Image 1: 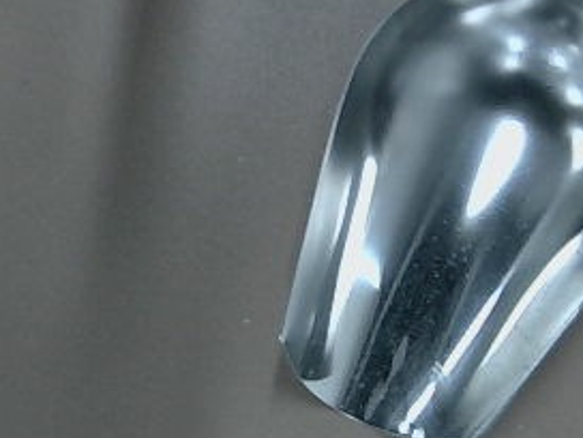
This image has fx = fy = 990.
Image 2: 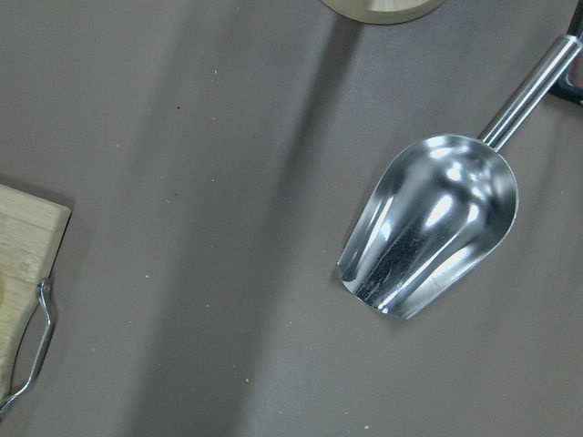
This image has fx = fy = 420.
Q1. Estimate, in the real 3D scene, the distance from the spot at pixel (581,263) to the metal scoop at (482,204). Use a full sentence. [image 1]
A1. The estimated distance from the metal scoop at (482,204) to the spot at pixel (581,263) is 0.033 m.

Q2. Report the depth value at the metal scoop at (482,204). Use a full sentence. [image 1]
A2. The distance between the lens and the metal scoop at (482,204) is 0.301 m.

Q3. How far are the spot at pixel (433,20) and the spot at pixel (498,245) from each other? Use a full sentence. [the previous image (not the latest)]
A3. Measured point to point, the spot at pixel (433,20) and the spot at pixel (498,245) are 0.069 m apart.

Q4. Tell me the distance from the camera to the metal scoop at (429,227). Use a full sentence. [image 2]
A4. The estimated depth of the metal scoop at (429,227) from the camera is 0.311 m.

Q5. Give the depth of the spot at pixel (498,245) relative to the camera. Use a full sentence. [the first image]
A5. The estimated depth of the spot at pixel (498,245) from the camera is 0.300 m.

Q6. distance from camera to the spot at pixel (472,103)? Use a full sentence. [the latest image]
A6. The camera sees the spot at pixel (472,103) at a depth of 0.340 m.

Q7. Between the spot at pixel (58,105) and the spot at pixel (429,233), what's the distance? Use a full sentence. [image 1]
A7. The distance separating the spot at pixel (58,105) and the spot at pixel (429,233) is roughly 0.129 m.

